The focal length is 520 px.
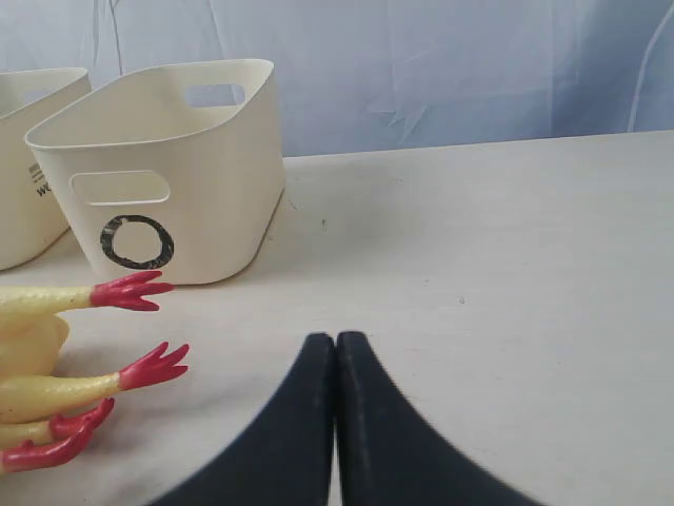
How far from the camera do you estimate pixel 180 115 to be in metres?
0.621

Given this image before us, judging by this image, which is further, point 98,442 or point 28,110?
point 28,110

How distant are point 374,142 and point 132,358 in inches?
20.18

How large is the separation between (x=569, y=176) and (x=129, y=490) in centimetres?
49.3

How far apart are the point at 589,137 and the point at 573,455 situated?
0.448 metres

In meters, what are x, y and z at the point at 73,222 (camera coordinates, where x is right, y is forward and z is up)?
(-0.214, 0.426, 0.006)

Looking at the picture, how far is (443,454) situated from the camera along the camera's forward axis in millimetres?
70

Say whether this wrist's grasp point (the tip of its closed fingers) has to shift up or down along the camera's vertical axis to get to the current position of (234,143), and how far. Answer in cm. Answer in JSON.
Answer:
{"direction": "up", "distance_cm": 10.2}

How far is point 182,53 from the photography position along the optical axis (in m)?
0.770

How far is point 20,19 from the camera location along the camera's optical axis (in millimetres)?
779

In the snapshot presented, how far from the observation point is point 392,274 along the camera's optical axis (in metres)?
0.449

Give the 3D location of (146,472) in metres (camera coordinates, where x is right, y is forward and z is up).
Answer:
(-0.112, 0.311, -0.144)

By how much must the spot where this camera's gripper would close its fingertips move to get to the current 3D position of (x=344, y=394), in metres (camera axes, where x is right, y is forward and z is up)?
(0.002, -0.030, 0.003)

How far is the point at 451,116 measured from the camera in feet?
2.490

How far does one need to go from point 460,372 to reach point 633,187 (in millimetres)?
306

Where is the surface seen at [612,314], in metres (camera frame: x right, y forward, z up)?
(0.199, 0.377, -0.061)

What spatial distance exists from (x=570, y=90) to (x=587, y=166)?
0.625ft

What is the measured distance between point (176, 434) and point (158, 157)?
0.615 feet

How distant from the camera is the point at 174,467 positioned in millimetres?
312

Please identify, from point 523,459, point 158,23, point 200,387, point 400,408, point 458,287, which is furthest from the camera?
point 158,23

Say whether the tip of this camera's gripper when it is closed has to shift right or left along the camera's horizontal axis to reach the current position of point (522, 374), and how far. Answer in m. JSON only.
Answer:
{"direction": "right", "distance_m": 0.122}

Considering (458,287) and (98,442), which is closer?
(98,442)

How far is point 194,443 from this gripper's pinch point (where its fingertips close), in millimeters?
245

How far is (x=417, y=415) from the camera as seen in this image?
8.2cm

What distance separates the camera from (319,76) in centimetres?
75.7

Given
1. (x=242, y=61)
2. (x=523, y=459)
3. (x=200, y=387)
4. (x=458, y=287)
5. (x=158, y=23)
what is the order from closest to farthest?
(x=523, y=459), (x=200, y=387), (x=458, y=287), (x=242, y=61), (x=158, y=23)
